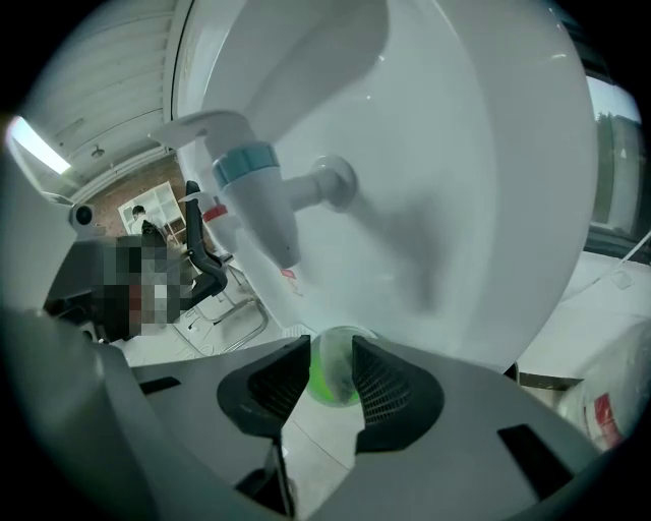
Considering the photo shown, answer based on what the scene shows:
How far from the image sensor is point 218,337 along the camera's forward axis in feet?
3.224

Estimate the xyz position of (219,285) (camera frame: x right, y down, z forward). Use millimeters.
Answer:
(-630, 139, 768)

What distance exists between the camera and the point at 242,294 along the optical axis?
4.735 feet

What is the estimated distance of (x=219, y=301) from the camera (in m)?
1.355

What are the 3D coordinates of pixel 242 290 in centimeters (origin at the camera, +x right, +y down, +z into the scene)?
(-92.7, 31.5, 151.0)

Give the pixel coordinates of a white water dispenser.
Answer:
[467, 153]

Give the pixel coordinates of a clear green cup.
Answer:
(334, 368)

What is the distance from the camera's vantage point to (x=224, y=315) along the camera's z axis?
1.183m

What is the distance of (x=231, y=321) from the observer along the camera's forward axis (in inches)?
44.76

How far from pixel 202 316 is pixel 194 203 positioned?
3.668 ft

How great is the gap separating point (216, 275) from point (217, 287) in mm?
70

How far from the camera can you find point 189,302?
2.165 ft

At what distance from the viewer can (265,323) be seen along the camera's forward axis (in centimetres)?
101.7

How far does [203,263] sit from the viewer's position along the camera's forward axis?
704mm
